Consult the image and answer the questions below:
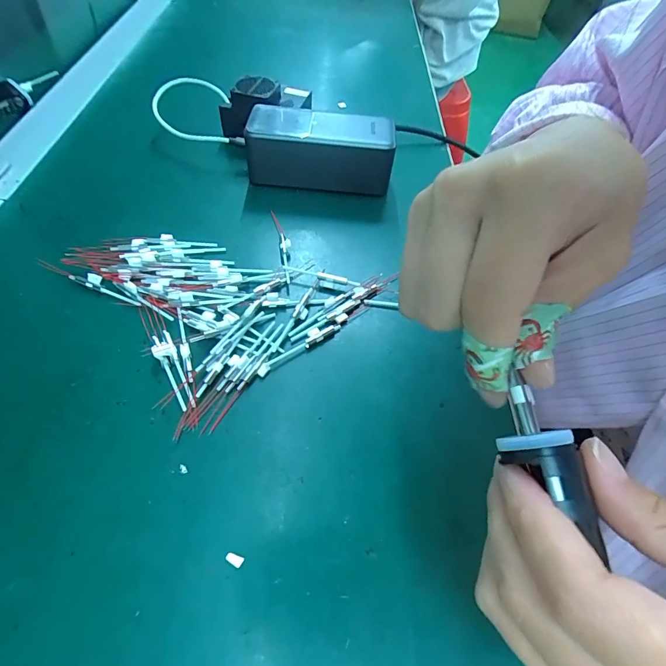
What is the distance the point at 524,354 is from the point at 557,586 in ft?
0.205

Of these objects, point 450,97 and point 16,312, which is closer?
point 16,312

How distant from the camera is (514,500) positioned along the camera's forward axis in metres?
0.116

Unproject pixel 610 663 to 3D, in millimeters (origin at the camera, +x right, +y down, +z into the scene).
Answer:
(62, 74, 89)

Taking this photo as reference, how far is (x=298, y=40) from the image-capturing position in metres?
0.582

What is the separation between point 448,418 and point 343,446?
66mm

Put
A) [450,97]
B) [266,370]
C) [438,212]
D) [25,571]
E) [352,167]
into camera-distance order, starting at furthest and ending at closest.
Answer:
[450,97], [352,167], [266,370], [25,571], [438,212]

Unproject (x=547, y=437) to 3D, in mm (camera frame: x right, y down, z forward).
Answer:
(64, 31, 119)

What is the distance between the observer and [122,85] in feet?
1.567

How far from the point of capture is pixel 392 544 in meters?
0.202

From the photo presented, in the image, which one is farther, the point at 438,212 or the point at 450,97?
the point at 450,97

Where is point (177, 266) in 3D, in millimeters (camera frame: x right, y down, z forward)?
(-118, -50, 301)

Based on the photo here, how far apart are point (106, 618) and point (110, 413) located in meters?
0.103

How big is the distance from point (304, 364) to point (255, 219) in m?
0.157

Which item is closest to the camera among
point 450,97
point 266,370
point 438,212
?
point 438,212

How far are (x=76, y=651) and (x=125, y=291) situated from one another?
20.4 centimetres

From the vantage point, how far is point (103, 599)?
0.182 meters

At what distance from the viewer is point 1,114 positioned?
0.416 meters

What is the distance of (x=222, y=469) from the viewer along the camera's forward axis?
220 millimetres

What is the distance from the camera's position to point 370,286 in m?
0.302

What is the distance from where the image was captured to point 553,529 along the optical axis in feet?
0.342

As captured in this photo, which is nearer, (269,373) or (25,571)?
(25,571)

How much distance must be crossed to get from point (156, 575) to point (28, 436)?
0.111m
